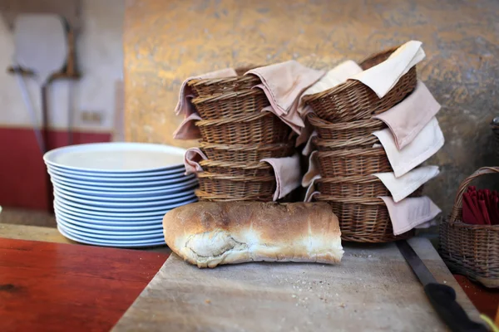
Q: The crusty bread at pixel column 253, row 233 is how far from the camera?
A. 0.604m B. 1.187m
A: B. 1.187m
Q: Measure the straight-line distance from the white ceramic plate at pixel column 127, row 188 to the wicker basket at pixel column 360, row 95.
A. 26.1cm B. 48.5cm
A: B. 48.5cm
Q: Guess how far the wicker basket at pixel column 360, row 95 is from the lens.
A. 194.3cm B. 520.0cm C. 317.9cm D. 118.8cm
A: D. 118.8cm
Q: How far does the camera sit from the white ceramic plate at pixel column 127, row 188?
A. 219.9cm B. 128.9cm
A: B. 128.9cm
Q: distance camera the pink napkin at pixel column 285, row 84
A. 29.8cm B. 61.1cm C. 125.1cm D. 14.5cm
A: C. 125.1cm
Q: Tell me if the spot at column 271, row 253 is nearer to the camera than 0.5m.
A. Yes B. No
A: B. No
